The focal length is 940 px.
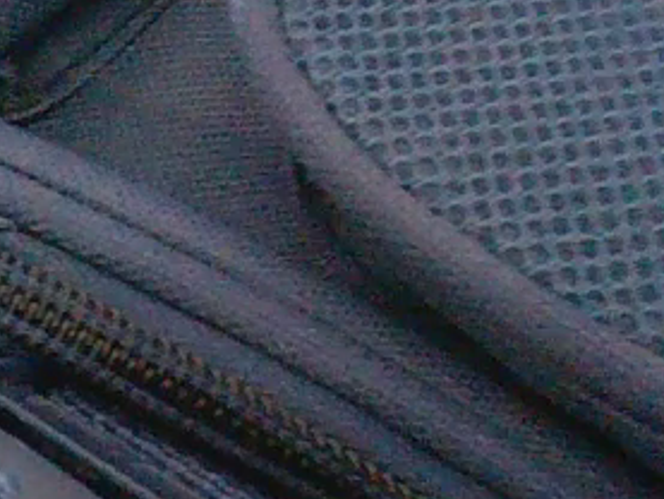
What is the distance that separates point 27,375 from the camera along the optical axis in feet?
0.28

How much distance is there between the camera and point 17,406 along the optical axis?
0.08 m

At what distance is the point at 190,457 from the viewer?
8.5cm

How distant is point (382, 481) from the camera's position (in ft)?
0.28
